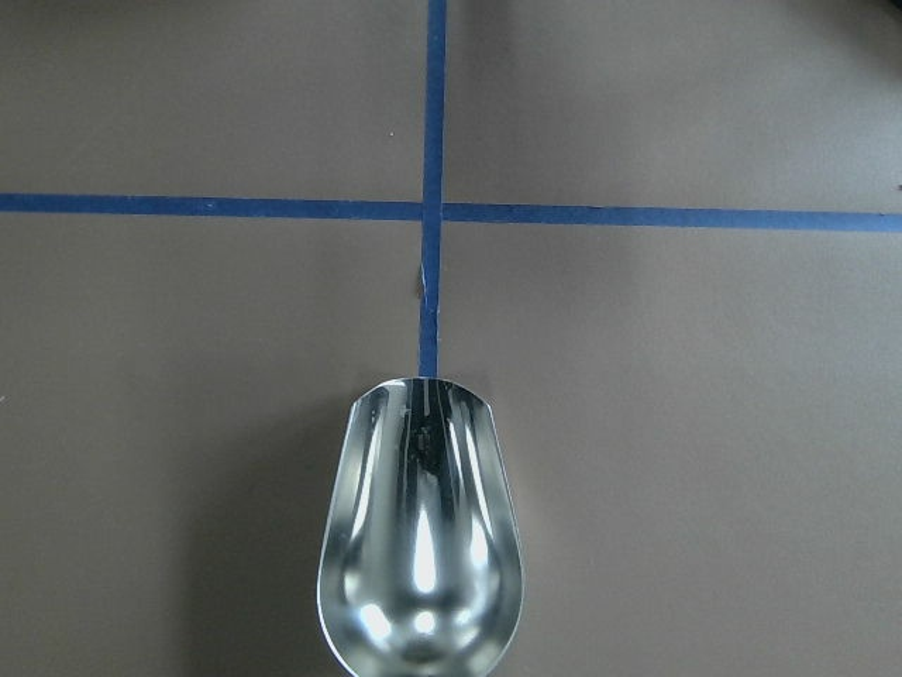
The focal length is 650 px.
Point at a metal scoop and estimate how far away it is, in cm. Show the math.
Location: (420, 570)
Opposite edges: (326, 527), (516, 527)
Size in pixels = 516 − 326 = 190 px
Real size ≈ 9.3 cm
Depth = focal length × real size ÷ size in pixels = 650 × 9.3 ÷ 190 = 31.8 cm
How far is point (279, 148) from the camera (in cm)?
34.9
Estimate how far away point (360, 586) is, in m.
0.314
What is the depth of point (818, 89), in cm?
35.5
